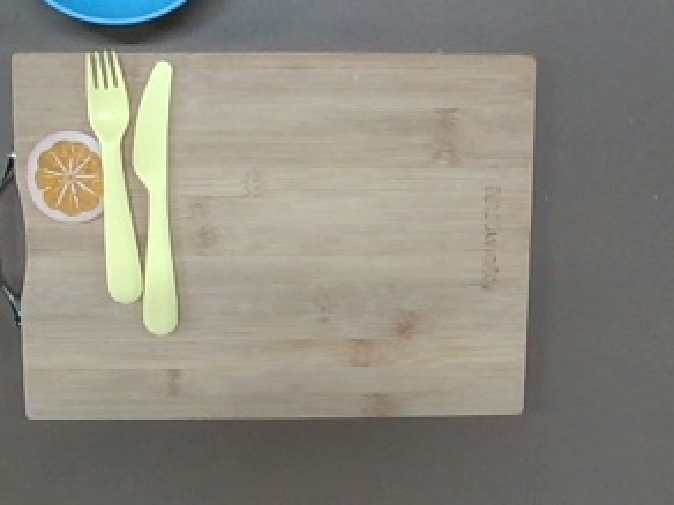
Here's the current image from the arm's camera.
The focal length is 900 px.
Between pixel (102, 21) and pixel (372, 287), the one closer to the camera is pixel (102, 21).
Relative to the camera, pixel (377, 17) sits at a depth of 56.3 cm.
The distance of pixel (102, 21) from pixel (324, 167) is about 16.1 cm.
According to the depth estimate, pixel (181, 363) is 58.0 cm from the camera.
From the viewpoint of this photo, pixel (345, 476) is 61.7 cm away.
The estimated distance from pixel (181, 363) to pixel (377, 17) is 25.5 cm.
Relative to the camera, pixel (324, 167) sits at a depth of 56.4 cm.
